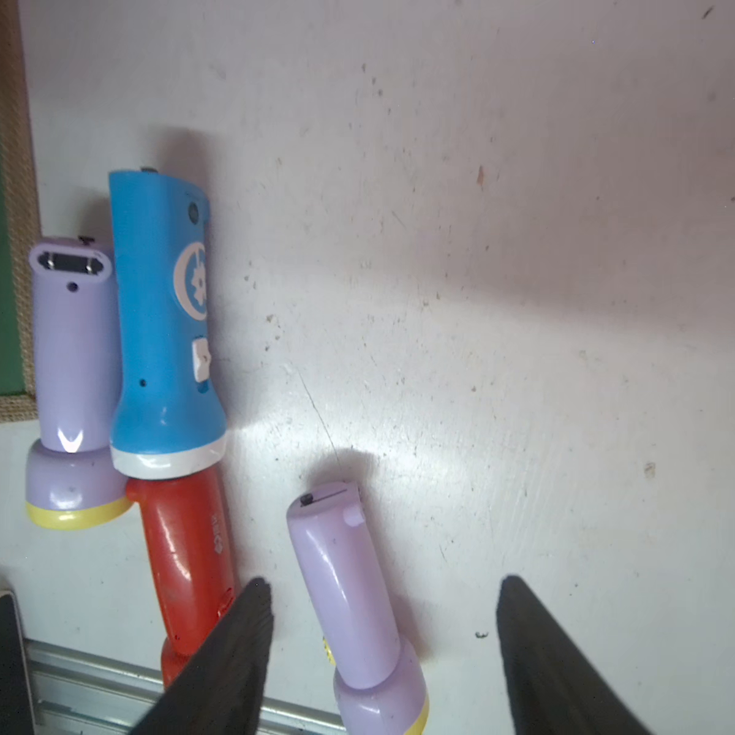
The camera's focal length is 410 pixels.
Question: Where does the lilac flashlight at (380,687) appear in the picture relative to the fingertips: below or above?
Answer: Below.

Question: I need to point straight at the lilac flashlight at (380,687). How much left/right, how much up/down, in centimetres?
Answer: 0.3 cm left / 12.8 cm down.

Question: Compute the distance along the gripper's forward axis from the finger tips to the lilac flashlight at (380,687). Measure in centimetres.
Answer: 5.0 cm.

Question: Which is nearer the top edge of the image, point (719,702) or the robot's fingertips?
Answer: The robot's fingertips.

